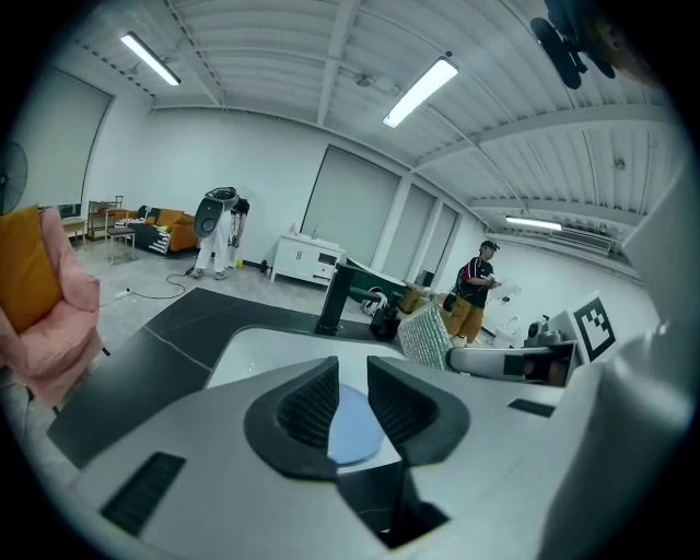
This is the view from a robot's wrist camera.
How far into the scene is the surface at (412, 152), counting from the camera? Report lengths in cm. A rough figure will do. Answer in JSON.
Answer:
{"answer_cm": 236}
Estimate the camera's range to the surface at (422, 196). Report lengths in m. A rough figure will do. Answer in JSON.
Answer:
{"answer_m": 3.12}
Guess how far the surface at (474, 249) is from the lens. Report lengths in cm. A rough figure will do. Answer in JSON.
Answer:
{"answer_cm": 370}
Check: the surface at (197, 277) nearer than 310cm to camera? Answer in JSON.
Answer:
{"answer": true}
